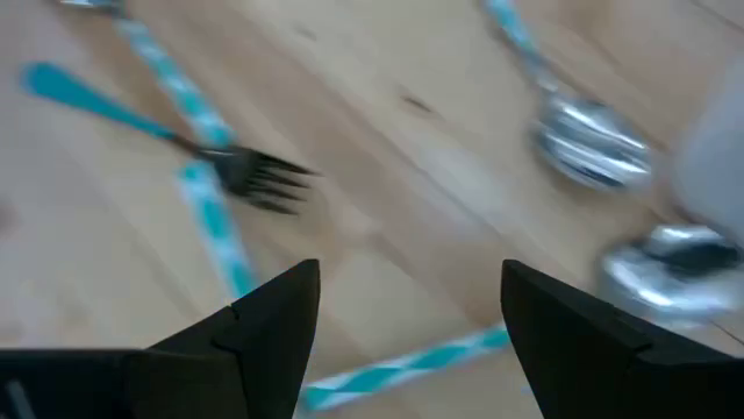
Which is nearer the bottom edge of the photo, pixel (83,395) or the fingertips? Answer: pixel (83,395)
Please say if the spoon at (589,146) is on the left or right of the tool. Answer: right
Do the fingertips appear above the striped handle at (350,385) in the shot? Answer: yes
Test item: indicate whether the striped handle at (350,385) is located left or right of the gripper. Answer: left
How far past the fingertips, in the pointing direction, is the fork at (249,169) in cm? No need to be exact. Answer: 8
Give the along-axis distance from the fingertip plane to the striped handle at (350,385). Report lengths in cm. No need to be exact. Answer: 2
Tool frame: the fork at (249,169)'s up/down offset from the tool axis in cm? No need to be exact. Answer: up 1
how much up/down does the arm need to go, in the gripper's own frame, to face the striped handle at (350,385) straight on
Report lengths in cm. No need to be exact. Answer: down 7
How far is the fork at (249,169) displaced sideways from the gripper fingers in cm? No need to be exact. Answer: left 7
